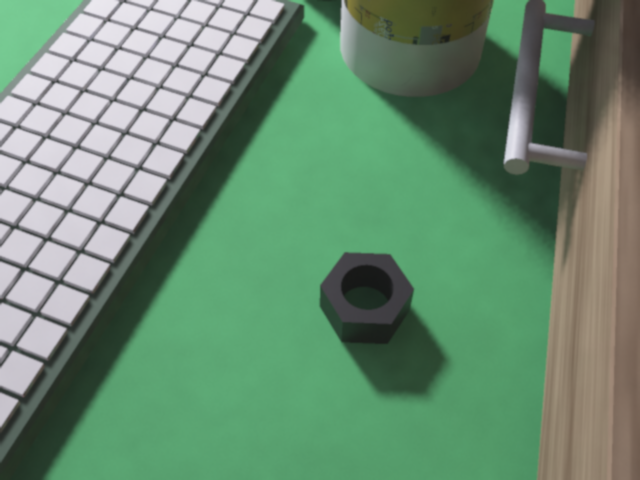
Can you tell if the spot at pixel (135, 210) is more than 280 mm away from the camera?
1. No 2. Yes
2. Yes

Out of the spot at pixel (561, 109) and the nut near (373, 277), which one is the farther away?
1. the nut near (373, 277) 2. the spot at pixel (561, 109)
2. the spot at pixel (561, 109)

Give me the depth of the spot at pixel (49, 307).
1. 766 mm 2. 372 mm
2. 372 mm

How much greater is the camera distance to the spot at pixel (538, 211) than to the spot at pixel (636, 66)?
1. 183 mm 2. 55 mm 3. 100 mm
3. 100 mm

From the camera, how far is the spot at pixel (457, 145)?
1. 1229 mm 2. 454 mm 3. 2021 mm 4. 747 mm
2. 454 mm

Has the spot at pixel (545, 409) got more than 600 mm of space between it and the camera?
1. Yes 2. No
2. No

